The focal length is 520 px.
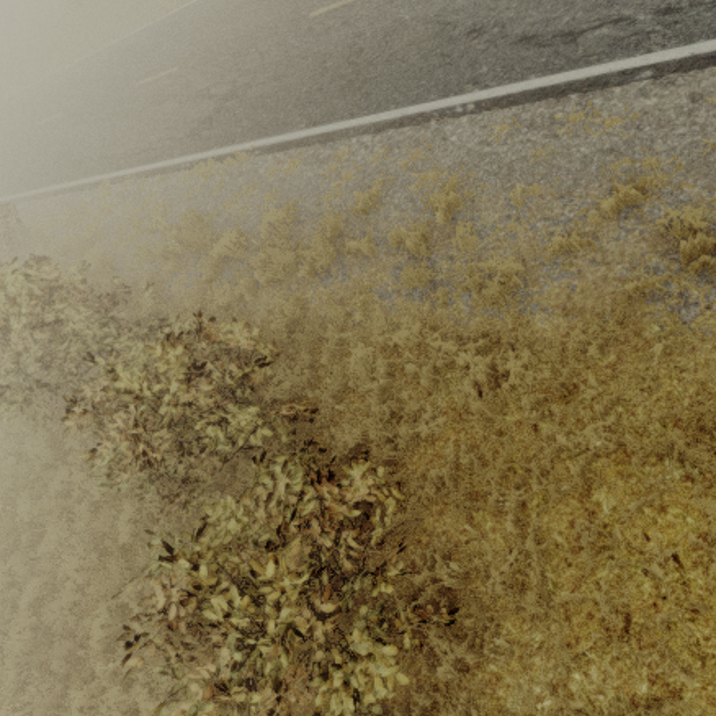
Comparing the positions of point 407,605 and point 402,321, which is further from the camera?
point 402,321

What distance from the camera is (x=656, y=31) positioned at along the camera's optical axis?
6.75 meters

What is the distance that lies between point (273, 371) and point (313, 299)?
4.90 ft

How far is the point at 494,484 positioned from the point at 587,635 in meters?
1.54

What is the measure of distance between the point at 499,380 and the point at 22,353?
8089mm

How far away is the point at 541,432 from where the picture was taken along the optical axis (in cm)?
587

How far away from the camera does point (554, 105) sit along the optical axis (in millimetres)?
7369

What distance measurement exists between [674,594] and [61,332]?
30.9ft

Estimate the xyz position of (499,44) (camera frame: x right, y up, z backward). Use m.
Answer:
(2.29, 5.11, -8.12)

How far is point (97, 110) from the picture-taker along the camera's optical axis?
1682 centimetres

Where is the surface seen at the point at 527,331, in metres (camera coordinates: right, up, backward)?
(2.09, 0.37, -6.59)

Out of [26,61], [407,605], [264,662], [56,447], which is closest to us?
[264,662]

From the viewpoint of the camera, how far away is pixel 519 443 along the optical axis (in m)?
6.27

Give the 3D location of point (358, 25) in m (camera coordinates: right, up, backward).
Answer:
(0.01, 7.04, -10.36)

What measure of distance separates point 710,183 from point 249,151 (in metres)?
8.61

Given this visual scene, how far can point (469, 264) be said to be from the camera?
22.9ft

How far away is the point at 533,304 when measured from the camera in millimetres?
6597

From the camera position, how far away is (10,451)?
38.1 feet

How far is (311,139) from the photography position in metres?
10.0

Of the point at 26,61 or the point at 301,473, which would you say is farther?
the point at 26,61

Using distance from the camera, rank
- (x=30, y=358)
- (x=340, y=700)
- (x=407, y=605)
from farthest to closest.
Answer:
1. (x=30, y=358)
2. (x=407, y=605)
3. (x=340, y=700)
